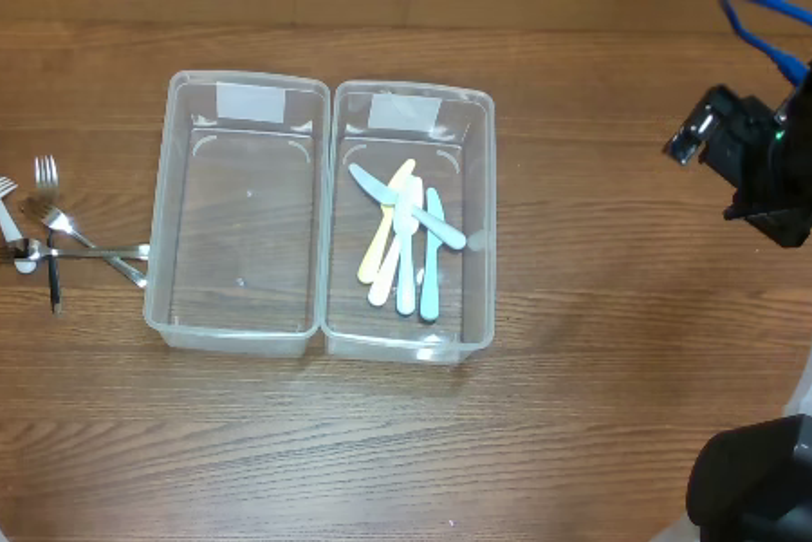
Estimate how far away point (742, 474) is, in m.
0.480
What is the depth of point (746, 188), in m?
0.664
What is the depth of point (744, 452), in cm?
48.7
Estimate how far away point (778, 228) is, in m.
0.681
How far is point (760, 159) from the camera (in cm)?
63.8
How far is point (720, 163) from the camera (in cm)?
66.1
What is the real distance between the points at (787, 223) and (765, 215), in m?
0.017
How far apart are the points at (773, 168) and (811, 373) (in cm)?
21.2
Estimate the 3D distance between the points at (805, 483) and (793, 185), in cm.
27.5
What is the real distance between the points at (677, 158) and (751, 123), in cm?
5.9
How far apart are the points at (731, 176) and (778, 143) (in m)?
0.048
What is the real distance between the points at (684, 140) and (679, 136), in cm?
0.6
